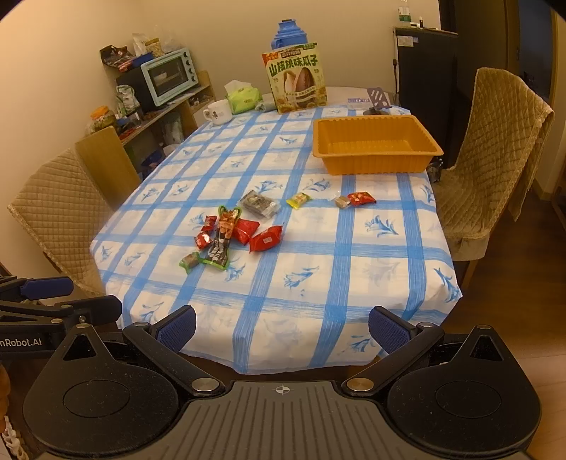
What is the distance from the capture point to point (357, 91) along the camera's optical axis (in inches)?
38.56

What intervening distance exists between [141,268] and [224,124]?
2.316ft

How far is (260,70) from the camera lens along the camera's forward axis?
144.7 centimetres

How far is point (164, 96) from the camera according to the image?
51.91 inches

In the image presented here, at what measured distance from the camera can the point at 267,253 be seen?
17.49 inches

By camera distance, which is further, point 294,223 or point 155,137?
point 155,137

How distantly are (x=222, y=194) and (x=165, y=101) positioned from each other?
1207mm

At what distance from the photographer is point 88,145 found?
3.468 ft

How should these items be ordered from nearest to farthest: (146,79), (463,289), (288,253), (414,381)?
(414,381) → (288,253) → (463,289) → (146,79)

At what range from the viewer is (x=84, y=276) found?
1021mm

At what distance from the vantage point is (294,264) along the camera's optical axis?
1.376ft

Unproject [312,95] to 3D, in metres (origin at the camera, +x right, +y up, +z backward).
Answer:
(0.106, 0.550, -0.862)

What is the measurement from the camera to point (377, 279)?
14.58 inches

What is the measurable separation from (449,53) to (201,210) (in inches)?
49.41

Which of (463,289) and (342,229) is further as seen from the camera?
(463,289)

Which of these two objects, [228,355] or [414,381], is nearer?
[414,381]

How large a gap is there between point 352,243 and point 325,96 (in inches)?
28.05

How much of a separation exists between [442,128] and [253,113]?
3.094ft

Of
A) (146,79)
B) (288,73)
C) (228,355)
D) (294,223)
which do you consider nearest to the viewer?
(228,355)

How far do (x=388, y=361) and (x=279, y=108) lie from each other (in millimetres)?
982

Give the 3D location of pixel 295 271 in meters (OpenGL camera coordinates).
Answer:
(0.020, -0.042, -0.410)

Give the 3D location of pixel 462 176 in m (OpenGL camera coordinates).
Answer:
(0.802, 0.308, -0.957)

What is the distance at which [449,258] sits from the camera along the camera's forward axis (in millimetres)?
381
